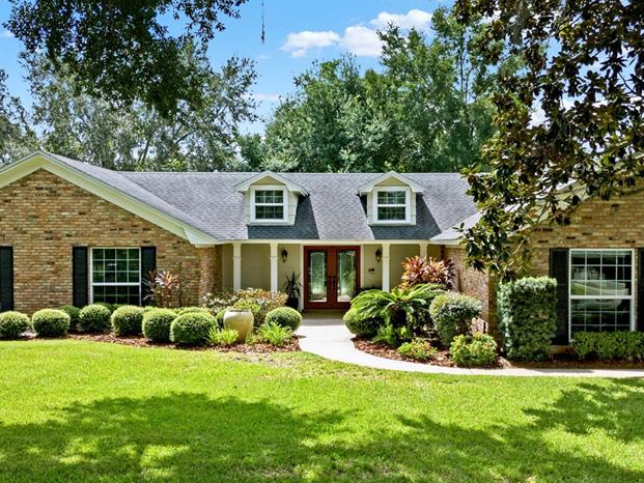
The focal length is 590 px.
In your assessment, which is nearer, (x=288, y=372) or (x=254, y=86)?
(x=288, y=372)

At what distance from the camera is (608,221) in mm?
12603

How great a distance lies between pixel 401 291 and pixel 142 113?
1143 inches

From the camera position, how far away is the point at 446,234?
18.3 m

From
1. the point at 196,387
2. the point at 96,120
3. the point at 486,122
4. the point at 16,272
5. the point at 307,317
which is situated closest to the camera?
the point at 196,387

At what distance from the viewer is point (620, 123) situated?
6038mm

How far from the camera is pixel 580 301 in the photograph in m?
12.8

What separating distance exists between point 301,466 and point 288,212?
15357mm

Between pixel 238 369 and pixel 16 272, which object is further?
pixel 16 272

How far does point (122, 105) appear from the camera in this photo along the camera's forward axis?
8284 mm

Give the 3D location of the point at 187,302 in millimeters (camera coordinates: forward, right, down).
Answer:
(16905, -3801, 1740)

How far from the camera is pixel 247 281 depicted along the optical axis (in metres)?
21.8

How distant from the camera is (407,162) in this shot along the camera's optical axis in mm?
33818

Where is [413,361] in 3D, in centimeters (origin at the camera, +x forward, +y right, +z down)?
(1239, 197, 257)

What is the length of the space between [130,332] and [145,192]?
6.80 m

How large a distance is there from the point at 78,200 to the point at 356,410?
11.9 meters

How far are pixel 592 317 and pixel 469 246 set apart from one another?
283 inches

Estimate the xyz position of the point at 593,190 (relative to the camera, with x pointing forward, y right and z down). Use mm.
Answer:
(6408, 3055, -574)

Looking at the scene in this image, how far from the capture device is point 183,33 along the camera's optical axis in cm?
769

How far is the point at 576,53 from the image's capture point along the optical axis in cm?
618

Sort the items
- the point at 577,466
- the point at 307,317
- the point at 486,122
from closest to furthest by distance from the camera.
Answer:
the point at 577,466, the point at 307,317, the point at 486,122

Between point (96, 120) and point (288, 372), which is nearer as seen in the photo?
point (288, 372)

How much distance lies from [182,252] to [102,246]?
7.22 ft
